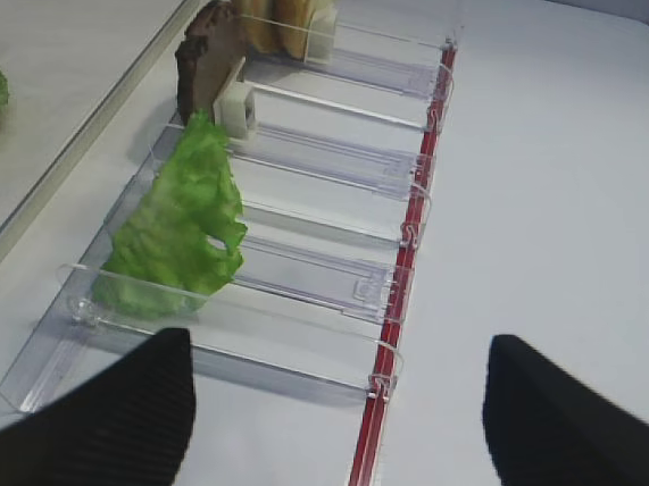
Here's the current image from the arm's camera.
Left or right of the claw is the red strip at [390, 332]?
I'd say right.
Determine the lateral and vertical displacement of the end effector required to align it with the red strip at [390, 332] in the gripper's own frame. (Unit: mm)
Move the gripper 26mm right and 97mm down.
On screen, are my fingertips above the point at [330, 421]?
Yes.
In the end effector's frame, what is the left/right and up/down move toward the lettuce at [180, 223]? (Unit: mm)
Move 83mm left and 24mm down.
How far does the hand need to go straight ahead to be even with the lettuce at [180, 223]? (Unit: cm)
16.0cm ahead.
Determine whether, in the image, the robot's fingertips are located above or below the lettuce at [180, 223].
The robot's fingertips appear below the lettuce at [180, 223] in the image.
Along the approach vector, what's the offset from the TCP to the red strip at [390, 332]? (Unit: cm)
Roughly 17.6cm.
